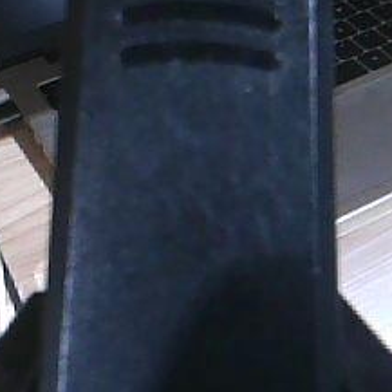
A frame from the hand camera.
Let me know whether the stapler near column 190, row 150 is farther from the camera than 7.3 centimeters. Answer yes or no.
Yes.
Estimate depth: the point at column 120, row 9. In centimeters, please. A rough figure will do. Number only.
10
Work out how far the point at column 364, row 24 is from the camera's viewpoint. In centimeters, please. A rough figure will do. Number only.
58
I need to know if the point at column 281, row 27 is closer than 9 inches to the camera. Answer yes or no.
Yes.
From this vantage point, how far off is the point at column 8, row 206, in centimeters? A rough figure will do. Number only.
50
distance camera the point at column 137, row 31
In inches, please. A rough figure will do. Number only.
4
